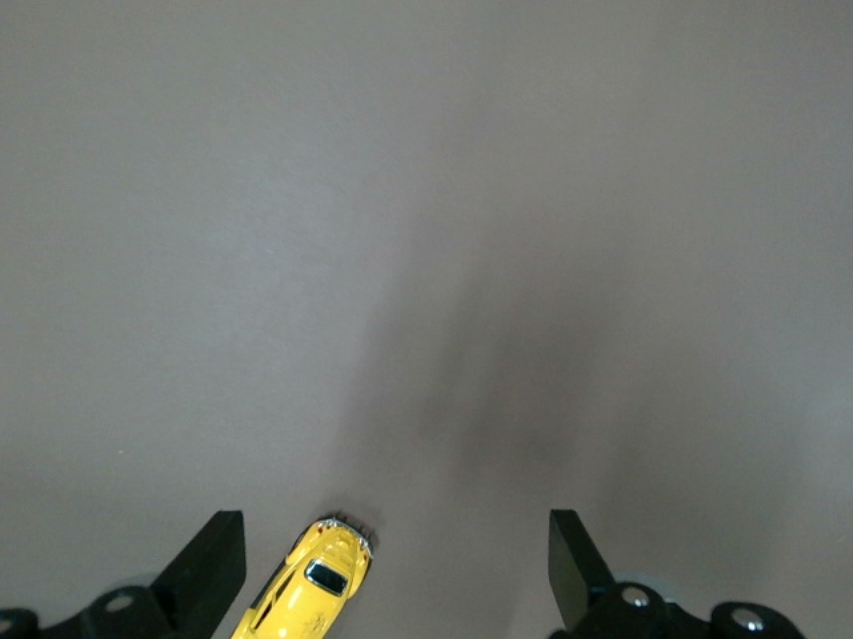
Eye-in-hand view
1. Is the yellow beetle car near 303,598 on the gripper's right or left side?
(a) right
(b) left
(b) left
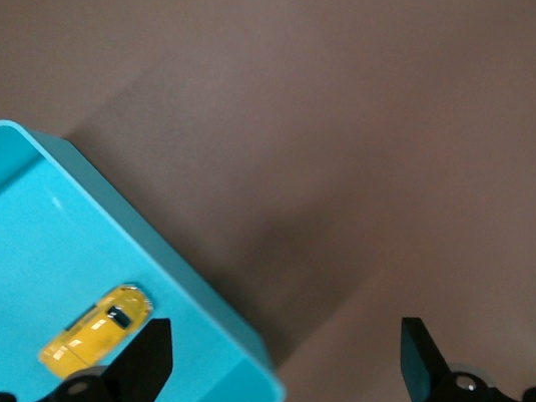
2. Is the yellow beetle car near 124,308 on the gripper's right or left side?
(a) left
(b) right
(a) left
